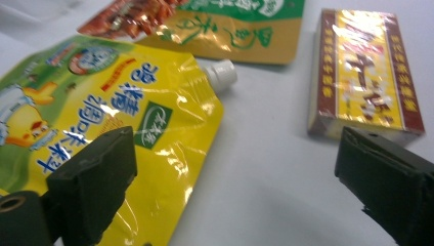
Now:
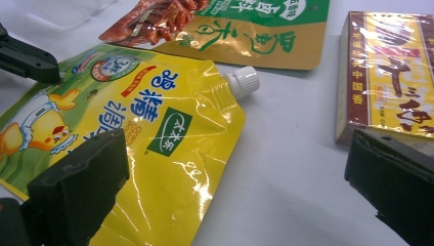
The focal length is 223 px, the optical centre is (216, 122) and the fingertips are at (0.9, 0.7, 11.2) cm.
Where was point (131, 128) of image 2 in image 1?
[113, 122]
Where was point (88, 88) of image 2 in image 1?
[65, 82]
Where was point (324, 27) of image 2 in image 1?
[300, 23]
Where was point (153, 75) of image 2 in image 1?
[132, 68]
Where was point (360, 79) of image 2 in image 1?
[330, 73]
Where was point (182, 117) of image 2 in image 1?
[163, 110]
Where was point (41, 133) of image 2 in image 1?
[18, 129]
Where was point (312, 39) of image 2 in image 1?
[288, 35]
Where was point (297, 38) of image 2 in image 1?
[274, 33]
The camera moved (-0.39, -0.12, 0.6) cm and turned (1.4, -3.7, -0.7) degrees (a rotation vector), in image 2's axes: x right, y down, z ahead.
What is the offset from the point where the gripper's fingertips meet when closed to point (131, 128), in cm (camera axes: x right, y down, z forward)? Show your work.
Same point in image 1: (113, 122)
Lens distortion: small
With the camera's turn undone = (113, 122) rotated by (-1.4, 3.7, 0.7) degrees = (130, 126)
Shift in y = 126 - 128 = -2 px, too small to triangulate
Estimated depth ≈ 15.2 cm
Right of the camera = (x - centre x) * depth / focal length = (131 - 216) * 15.2 / 223 = -5.8 cm
Down from the camera = (y - centre y) * depth / focal length = (128 - 122) * 15.2 / 223 = 0.4 cm
From the fingertips = (right, down, depth) - fingertips = (-5.8, 0.4, 15.2) - (0.9, 0.7, 11.2) = (-6.7, -0.3, 4.0) cm
Between the fingers? no
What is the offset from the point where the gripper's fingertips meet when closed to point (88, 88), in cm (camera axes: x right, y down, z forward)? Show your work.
Same point in image 1: (65, 82)
Lens distortion: small
With the camera's turn undone = (65, 82) rotated by (-1.4, 3.7, 0.7) degrees = (86, 87)
Shift in x = 86 - 88 = -2 px, too small to triangulate
Estimated depth ≈ 17.4 cm
Right of the camera = (x - centre x) * depth / focal length = (88 - 216) * 17.4 / 223 = -10.0 cm
Down from the camera = (y - centre y) * depth / focal length = (88 - 122) * 17.4 / 223 = -2.7 cm
From the fingertips = (right, down, depth) - fingertips = (-10.0, -2.7, 17.4) - (0.9, 0.7, 11.2) = (-10.9, -3.4, 6.2) cm
Between the fingers? no
